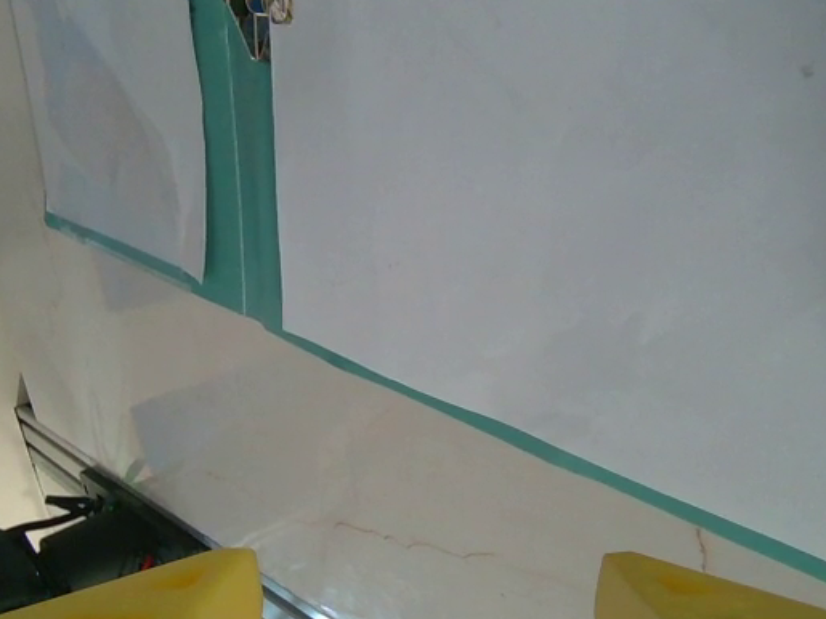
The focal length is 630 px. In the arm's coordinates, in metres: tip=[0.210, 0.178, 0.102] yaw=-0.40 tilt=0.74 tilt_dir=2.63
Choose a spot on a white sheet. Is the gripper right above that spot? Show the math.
White sheet: pixel (613, 209)
Spot straight below the gripper: (673, 390)
Error right in the image ≈ -0.021 m
Error up in the image ≈ 0.041 m
Image right, in the arm's axes = (cos(yaw), sin(yaw)) = (cos(-0.40), sin(-0.40)) = (0.921, -0.389)
Image up, in the arm's axes = (-sin(yaw), cos(yaw)) = (0.389, 0.921)
Move = error right · image right + error up · image up = -0.021 · (0.921, -0.389) + 0.041 · (0.389, 0.921) = (-0.003, 0.046) m
Target = tip + move = (0.210, 0.178) + (-0.003, 0.046) = (0.207, 0.224) m
Length of the move = √((-0.003)² + 0.046²) = 0.046 m
Lined up (within 0.02 m)? 0.046 ≥ 0.02, so no
